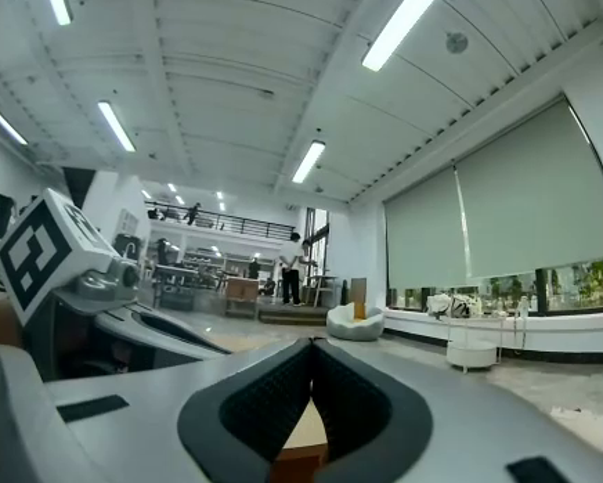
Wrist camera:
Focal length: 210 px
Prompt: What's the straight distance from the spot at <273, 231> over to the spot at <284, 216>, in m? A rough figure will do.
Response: Approximately 0.52 meters.

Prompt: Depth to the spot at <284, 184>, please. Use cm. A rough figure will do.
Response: Approximately 448 centimeters.

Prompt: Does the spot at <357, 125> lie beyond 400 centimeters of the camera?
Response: No.

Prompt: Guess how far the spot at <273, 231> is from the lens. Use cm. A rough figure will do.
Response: Approximately 542 centimeters.

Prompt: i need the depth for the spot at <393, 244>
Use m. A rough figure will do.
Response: Approximately 3.69 meters.

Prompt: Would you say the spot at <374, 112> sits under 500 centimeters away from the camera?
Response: Yes.

